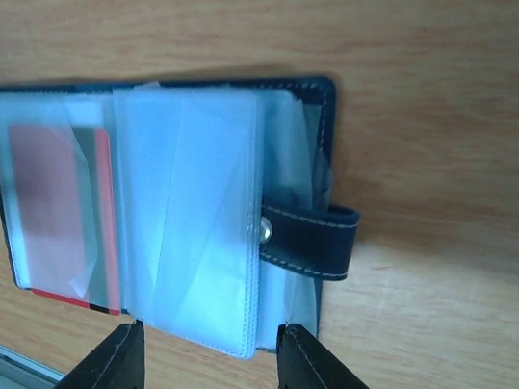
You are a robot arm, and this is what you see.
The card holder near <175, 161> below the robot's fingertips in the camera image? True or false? False.
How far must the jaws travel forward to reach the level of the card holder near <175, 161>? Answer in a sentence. The along-axis distance from the fingertips to the card holder near <175, 161> works out to 0.05 metres.
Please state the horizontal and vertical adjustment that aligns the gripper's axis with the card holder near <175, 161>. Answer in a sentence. To line the gripper up with the card holder near <175, 161> in its own frame, it should move 0.01 metres to the left and 0.03 metres up.
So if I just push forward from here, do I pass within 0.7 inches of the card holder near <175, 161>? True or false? false
